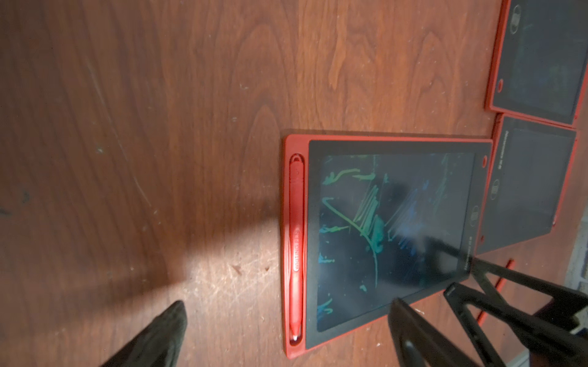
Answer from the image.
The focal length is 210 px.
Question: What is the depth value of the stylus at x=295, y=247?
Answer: 0.130m

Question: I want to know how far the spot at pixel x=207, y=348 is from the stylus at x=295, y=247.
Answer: 0.075m

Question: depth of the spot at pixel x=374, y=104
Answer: 0.138m

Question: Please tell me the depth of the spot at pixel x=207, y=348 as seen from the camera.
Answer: 0.121m

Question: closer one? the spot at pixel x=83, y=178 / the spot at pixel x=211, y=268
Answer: the spot at pixel x=83, y=178

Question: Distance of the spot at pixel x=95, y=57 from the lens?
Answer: 0.081m

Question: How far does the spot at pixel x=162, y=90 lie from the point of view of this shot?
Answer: 0.092m

